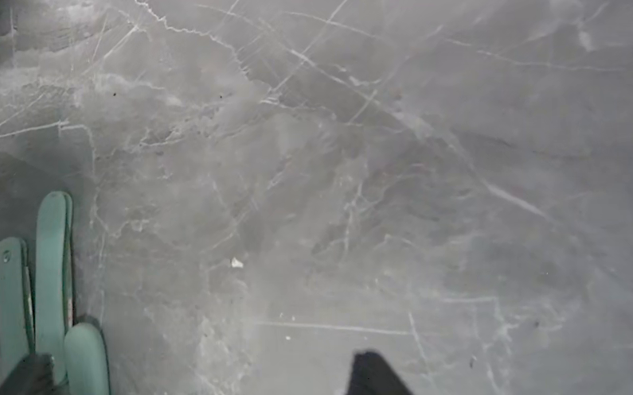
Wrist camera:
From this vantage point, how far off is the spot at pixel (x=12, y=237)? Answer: about 12.1 in
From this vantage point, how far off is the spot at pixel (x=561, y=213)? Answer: about 9.2 in
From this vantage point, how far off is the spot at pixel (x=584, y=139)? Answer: about 9.3 in
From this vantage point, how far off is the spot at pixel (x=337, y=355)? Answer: about 9.8 in
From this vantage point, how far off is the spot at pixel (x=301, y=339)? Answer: about 10.0 in
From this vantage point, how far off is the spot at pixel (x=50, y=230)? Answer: about 11.7 in
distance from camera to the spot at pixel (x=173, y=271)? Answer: about 10.9 in
